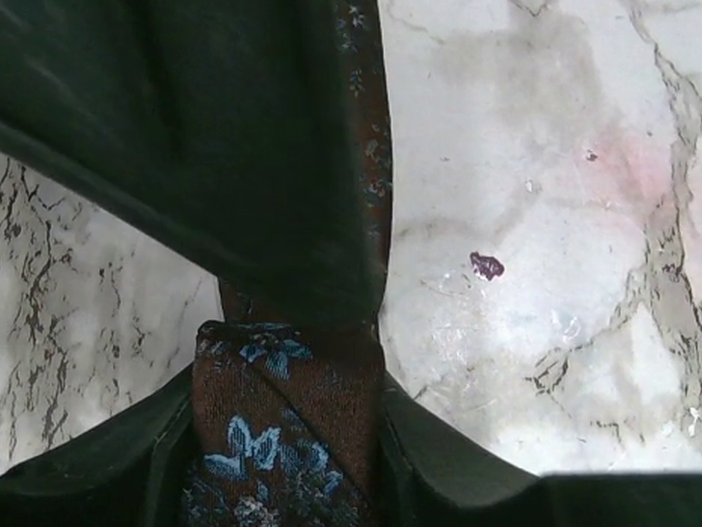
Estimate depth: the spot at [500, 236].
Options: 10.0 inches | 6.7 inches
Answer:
6.7 inches
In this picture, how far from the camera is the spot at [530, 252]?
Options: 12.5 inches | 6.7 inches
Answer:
6.7 inches
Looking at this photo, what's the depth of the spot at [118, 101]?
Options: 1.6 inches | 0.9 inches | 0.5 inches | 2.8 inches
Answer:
2.8 inches
